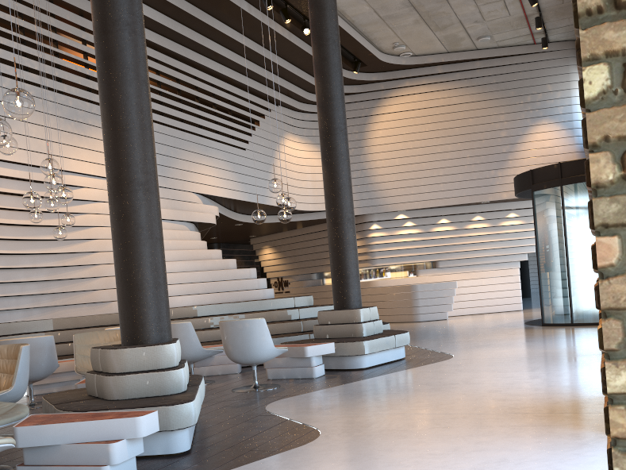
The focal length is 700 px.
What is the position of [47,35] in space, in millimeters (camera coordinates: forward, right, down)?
(9589, -3563, -2660)

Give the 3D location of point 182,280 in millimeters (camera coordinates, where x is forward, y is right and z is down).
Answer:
(10660, -1994, 699)

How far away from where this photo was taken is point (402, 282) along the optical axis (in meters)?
17.9

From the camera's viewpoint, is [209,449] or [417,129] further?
[417,129]

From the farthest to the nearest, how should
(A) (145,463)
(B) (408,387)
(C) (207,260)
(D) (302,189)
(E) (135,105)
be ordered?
(D) (302,189)
(C) (207,260)
(B) (408,387)
(E) (135,105)
(A) (145,463)

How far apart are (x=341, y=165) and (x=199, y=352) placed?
3.04 metres

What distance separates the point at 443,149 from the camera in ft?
55.4

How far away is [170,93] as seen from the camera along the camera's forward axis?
477 inches

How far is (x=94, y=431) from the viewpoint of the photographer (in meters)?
3.88

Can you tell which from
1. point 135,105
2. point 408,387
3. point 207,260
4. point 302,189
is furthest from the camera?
point 302,189

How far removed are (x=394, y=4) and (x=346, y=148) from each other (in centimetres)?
538

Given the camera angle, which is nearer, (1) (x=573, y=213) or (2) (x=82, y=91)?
(2) (x=82, y=91)

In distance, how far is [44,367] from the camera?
24.0 ft

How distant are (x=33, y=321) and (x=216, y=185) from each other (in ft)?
15.2

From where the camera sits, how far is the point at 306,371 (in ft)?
25.8

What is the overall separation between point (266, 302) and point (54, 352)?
397cm

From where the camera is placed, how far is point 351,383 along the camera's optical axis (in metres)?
7.10

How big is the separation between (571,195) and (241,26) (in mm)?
6443

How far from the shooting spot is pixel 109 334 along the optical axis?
734 cm

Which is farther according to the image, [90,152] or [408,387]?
[90,152]

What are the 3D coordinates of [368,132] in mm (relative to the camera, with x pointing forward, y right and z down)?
(17216, 1333, -2434)

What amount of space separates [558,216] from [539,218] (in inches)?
15.9

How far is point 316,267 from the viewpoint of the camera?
63.5ft
